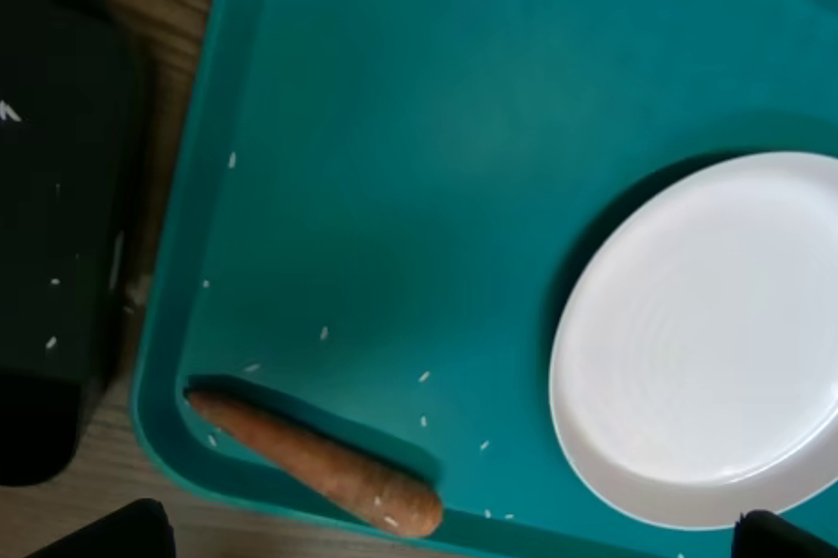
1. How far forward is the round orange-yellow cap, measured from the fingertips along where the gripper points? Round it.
I don't see any round orange-yellow cap in this image.
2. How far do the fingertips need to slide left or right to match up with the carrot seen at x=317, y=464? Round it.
Left by 6cm
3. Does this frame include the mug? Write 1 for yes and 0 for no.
0
